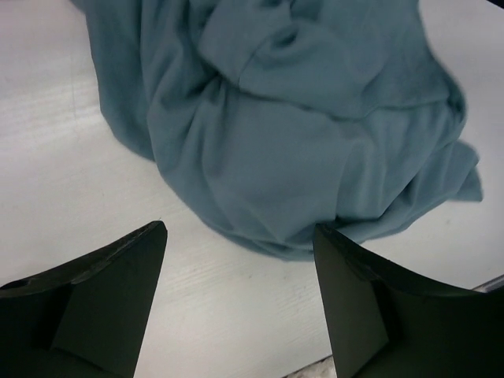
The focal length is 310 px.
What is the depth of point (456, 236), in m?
0.342
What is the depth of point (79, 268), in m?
0.088
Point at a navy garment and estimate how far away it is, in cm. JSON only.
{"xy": [286, 116], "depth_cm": 21.3}
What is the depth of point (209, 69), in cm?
21.7
